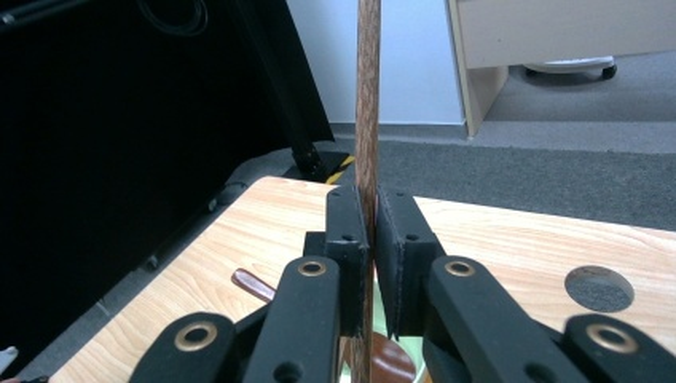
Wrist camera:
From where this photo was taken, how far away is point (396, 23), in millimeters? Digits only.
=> 1384
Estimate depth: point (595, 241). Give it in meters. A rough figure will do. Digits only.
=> 0.35
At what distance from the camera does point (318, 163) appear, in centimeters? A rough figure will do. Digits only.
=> 177
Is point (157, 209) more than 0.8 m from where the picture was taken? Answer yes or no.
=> yes
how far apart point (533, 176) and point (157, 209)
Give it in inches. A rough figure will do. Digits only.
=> 59
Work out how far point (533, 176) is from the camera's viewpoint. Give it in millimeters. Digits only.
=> 1254
